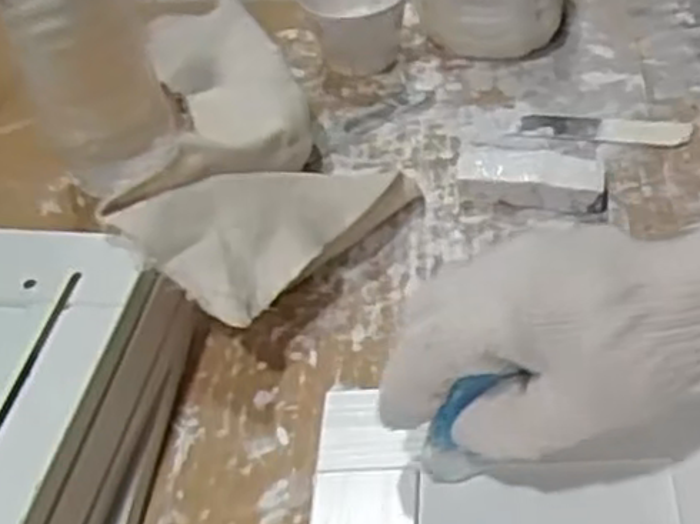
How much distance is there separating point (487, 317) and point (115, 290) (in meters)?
0.161

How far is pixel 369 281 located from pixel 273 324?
1.94 inches

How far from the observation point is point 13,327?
1.327ft

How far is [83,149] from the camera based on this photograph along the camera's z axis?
0.509m

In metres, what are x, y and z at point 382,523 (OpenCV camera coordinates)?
(0.013, 0.098, 0.363)

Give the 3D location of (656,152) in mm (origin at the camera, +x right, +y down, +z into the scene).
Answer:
(167, -61, 504)

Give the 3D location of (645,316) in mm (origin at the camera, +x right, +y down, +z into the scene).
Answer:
(96, 18, 300)

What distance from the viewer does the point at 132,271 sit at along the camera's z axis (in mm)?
400

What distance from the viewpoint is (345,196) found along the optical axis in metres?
0.455

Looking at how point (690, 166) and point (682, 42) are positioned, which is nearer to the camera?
point (690, 166)

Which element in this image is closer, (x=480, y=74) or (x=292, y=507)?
(x=292, y=507)

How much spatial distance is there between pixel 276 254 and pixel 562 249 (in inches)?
5.99

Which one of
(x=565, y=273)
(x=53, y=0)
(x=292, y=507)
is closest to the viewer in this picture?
(x=565, y=273)

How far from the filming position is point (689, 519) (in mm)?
344

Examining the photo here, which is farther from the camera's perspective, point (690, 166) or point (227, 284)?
point (690, 166)

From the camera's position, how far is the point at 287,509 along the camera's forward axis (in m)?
0.388

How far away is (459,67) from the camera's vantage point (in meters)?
0.580

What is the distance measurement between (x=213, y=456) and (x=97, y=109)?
189 millimetres

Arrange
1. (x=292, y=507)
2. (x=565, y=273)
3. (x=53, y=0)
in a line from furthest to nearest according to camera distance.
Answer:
(x=53, y=0)
(x=292, y=507)
(x=565, y=273)

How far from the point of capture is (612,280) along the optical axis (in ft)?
1.002

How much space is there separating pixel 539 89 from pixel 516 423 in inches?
11.22

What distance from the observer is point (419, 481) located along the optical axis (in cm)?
37.2

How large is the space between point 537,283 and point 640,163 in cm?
22.5
